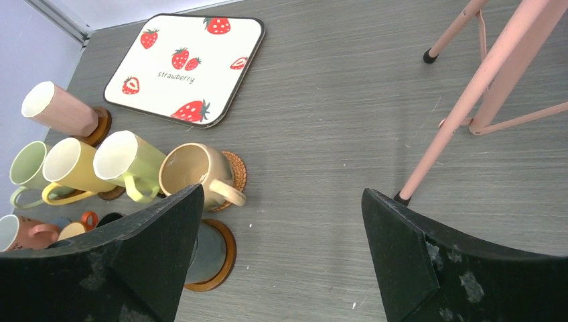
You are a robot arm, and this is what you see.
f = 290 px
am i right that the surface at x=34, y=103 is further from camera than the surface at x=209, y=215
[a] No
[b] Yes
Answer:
[b] Yes
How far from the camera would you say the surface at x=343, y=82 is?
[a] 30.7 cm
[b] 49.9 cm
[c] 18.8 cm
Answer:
[b] 49.9 cm
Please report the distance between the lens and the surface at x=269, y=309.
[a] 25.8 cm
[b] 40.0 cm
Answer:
[b] 40.0 cm
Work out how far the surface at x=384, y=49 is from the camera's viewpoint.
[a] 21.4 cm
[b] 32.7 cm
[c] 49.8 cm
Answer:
[c] 49.8 cm
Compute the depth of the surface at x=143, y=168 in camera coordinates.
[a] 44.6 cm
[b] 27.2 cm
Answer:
[a] 44.6 cm
